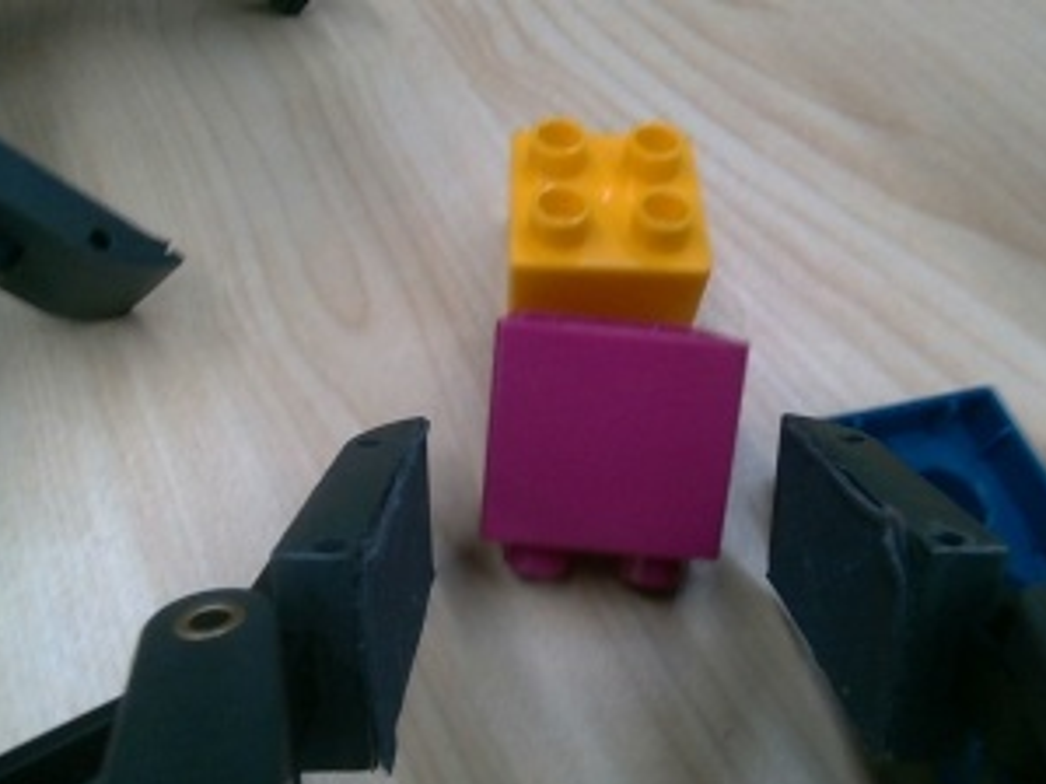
Is the magenta block's width bigger than 50 millimeters? (yes/no)

No.

how far between the yellow square brick at pixel (610, 253) and the magenta block at pixel (617, 393)
Use millimetres. Just the number.

29

distance from camera to the yellow square brick? Use millimetres. Just the number.

118

